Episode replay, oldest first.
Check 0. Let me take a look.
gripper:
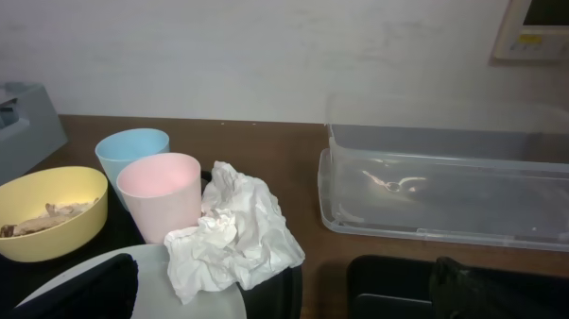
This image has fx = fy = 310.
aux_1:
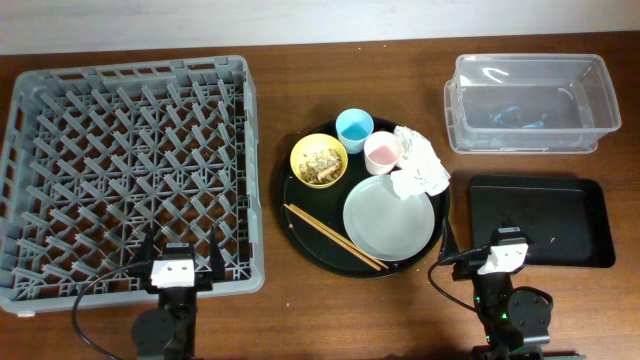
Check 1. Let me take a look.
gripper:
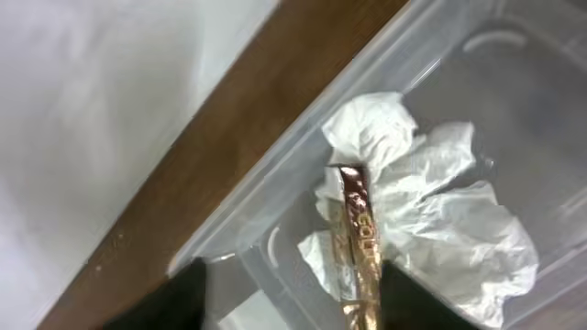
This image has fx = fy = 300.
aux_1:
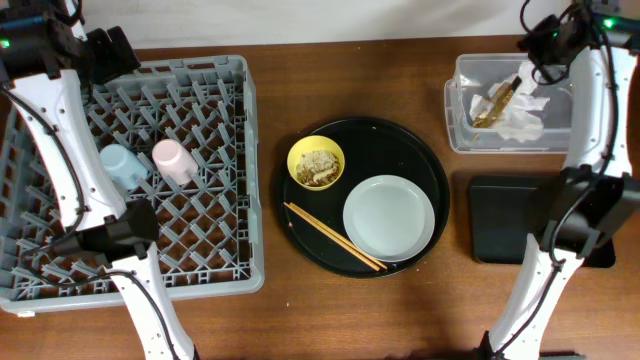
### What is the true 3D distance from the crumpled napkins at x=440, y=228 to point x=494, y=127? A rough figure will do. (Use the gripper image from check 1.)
~3 inches

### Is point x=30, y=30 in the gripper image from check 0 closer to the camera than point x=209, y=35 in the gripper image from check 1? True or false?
false

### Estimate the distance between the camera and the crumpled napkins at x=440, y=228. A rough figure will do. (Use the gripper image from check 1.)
~9 inches

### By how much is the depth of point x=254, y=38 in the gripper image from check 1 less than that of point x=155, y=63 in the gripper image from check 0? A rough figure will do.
11 inches

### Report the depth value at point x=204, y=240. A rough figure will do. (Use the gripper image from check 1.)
~8 inches

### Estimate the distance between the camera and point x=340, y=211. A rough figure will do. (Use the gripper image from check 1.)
~8 inches

